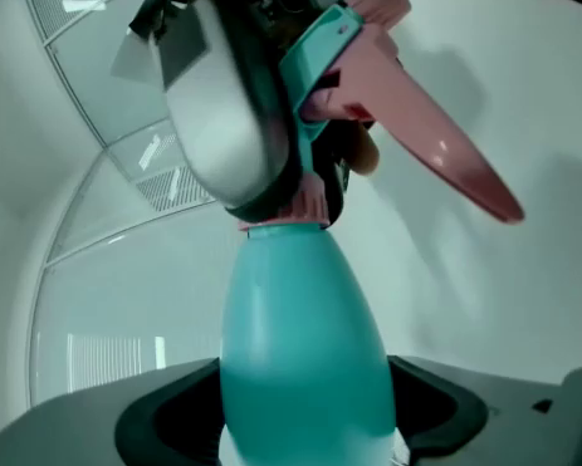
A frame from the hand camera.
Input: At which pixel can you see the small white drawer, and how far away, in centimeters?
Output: I don't see a small white drawer.
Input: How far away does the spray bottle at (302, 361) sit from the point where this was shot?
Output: Roughly 5.7 centimetres.
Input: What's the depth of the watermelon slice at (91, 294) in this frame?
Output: I can't see the watermelon slice here.
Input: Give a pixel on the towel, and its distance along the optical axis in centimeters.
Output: I can't find the towel in this picture.
